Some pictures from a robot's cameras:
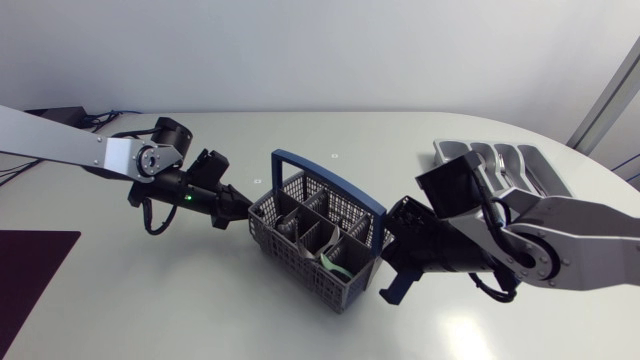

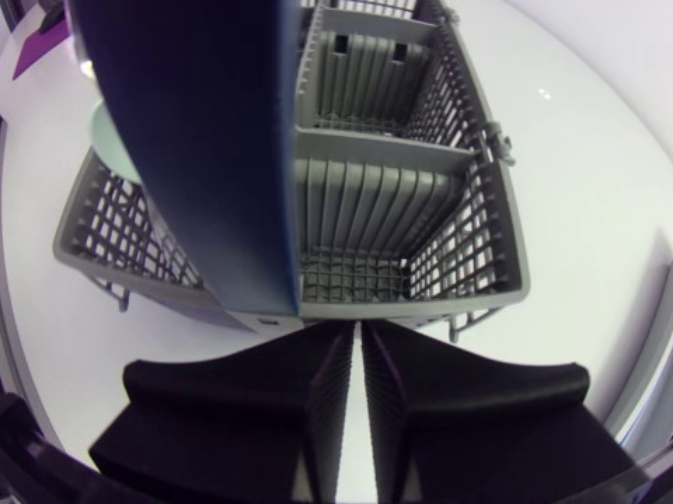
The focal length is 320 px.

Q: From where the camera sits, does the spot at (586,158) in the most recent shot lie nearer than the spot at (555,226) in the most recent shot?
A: no
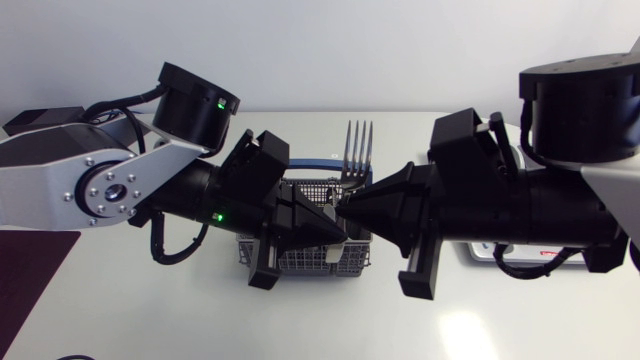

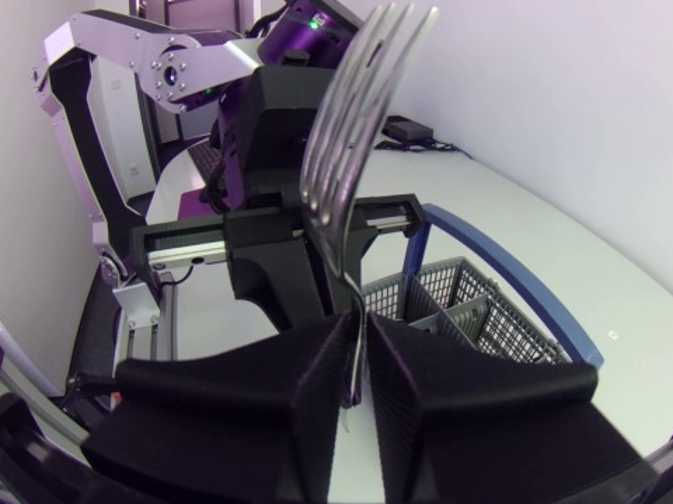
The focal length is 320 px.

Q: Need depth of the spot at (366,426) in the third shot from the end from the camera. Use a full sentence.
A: In camera coordinates, the spot at (366,426) in the third shot from the end has a depth of 16.8 cm.
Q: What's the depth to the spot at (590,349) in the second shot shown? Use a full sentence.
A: The spot at (590,349) in the second shot shown is at a depth of 19.3 cm.
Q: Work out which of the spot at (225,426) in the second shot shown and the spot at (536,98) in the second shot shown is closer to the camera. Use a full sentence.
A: In the comparison between the spot at (225,426) in the second shot shown and the spot at (536,98) in the second shot shown, the closer to the camera is the spot at (225,426) in the second shot shown.
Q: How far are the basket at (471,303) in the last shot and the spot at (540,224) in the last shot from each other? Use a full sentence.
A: The distance from the basket at (471,303) in the last shot to the spot at (540,224) in the last shot is 45.7 cm.
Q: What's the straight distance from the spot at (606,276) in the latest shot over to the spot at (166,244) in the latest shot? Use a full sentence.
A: Between the spot at (606,276) in the latest shot and the spot at (166,244) in the latest shot, the distance is 69.5 cm.
